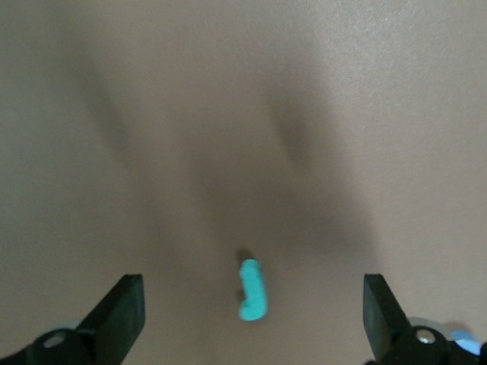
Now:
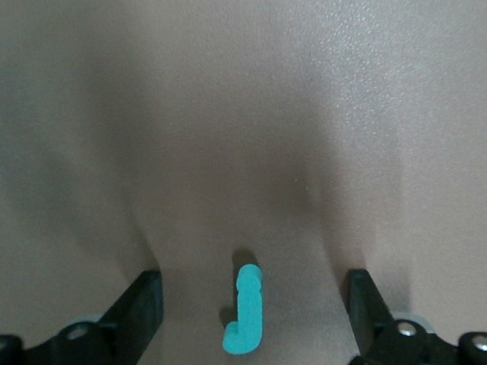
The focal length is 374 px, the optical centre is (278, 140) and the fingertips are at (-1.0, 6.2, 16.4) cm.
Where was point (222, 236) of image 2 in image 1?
[222, 236]
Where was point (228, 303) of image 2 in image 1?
[237, 288]
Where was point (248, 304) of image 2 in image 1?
[253, 287]
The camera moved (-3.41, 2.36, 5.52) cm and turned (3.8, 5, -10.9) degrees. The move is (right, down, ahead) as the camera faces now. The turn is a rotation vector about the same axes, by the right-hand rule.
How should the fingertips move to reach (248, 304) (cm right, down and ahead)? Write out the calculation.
In image 1: (253, 287)
Lens distortion: small
Corrected for the turn = (253, 287) rotated by (-3.8, -5, 10.9) degrees = (188, 308)
Shift in x = 188 - 248 = -60 px
Pixels from centre = 188 - 278 = -90 px
Depth = (focal length * move right - pixels from centre * move ahead) / shift = (374 * (-3.41) - (-90) * 5.52) / (-60) = (-1275.34 - (-496.8)) / (-60) = -778.54 / (-60) = 13.0 cm
Right of the camera = (x - centre x) * depth / focal length = (248 - 278) * 13.0 / 374 = -1.0 cm
Down from the camera = (y - centre y) * depth / focal length = (304 - 140) * 13.0 / 374 = 5.7 cm
Offset = (right, down, depth) - fingertips = (-1.0, 5.7, 13.0) - (-1.0, 6.2, 16.4) = (0.0, -0.5, -3.4) cm
Between the fingers? maybe
